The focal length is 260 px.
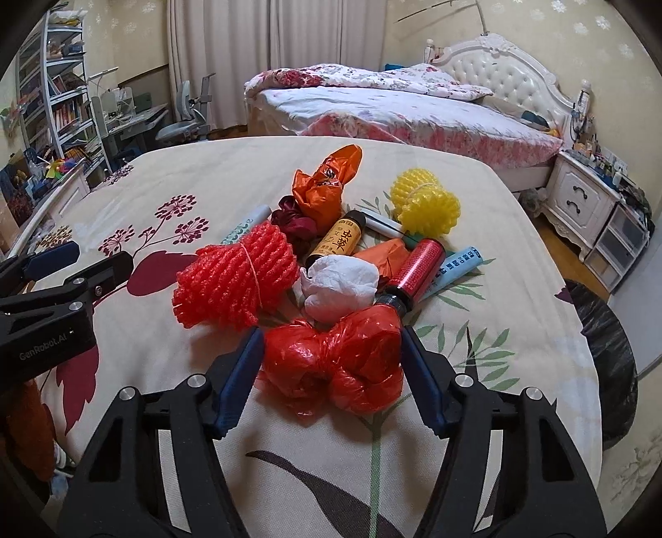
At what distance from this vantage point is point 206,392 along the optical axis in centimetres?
6.7

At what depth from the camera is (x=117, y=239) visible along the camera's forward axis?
22.0cm

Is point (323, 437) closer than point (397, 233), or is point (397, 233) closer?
point (323, 437)

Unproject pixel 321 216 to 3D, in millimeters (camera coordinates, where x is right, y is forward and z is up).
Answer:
(-9, 205, 41)

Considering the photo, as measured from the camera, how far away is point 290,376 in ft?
0.359

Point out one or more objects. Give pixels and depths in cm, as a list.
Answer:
- red plastic bag [334, 368]: 10.7 cm

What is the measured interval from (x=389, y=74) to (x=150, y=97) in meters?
2.456

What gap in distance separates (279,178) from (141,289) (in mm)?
204

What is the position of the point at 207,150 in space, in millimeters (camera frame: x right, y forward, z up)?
(-231, 398, 216)

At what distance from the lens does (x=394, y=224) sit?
216 millimetres

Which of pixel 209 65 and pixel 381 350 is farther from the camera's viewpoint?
pixel 209 65

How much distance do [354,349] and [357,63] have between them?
11.074 feet

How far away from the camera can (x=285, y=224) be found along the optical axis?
0.203m

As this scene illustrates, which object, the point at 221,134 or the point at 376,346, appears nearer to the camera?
the point at 376,346

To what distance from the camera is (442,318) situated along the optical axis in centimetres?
16.1

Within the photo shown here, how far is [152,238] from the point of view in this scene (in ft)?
0.717

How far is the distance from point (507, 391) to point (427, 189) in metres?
0.163

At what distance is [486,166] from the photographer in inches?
14.32
